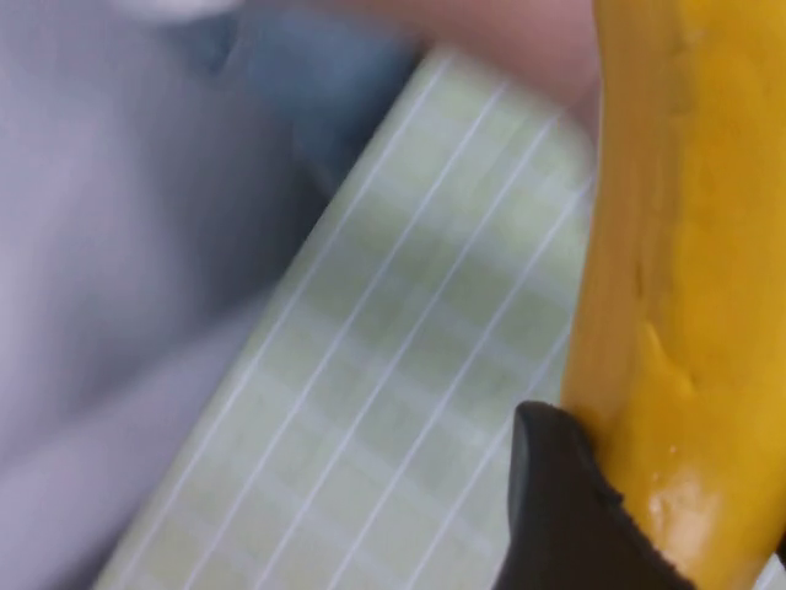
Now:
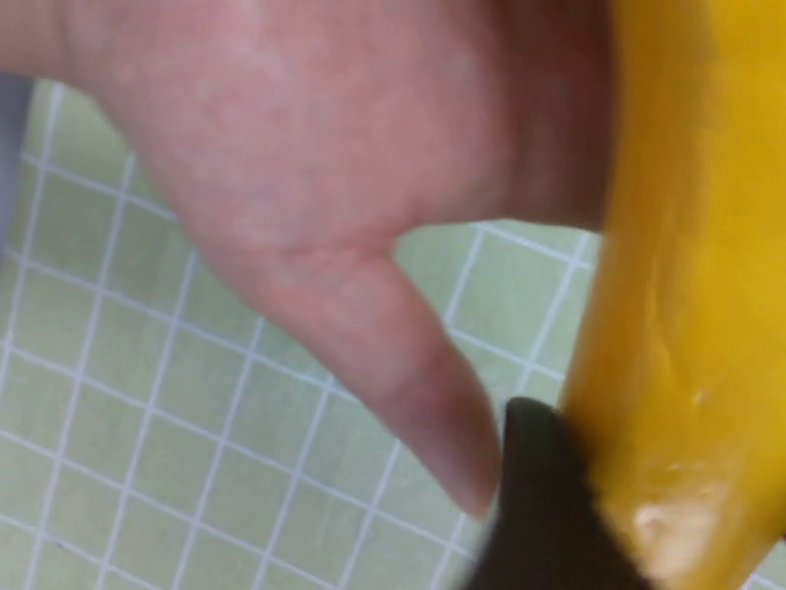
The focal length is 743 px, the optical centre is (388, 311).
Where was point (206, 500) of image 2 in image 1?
[371, 526]
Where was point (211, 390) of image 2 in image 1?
[401, 434]
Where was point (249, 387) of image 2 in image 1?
[433, 437]
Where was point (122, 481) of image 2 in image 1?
[303, 498]
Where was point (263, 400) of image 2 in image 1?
[441, 449]
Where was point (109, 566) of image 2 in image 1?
[268, 572]
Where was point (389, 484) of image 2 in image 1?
hidden
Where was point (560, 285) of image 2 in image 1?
hidden
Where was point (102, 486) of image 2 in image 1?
[285, 499]
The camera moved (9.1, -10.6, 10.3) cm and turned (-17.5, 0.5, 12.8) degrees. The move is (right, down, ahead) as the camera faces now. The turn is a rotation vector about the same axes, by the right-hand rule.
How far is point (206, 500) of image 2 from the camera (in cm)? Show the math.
Same point in image 1: (371, 526)
Lens distortion: small
Without the rotation = (371, 526) rotated by (17.5, -0.5, -12.8) degrees = (387, 294)
Disparity in y = 294 - 500 = -206 px
Pixels from centre = 294 - 311 = -17 px
Depth = (focal length × move down - pixels from centre × move ahead) / disparity = (743 × (-10.6) - (-17) × 10.3) / (-206) = (-7875.8 - (-175.1)) / (-206) = -7700.7 / (-206) = 37.4 cm
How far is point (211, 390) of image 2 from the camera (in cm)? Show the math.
Same point in image 1: (401, 434)
Lens distortion: small
Without the rotation = (401, 434) rotated by (17.5, -0.5, -12.8) degrees = (396, 202)
Disparity in y = 202 - 390 = -188 px
Pixels from centre = 202 - 311 = -109 px
Depth = (focal length × move down - pixels from centre × move ahead) / disparity = (743 × (-10.6) - (-109) × 10.3) / (-188) = (-7875.8 - (-1122.7)) / (-188) = -6753.1 / (-188) = 35.9 cm
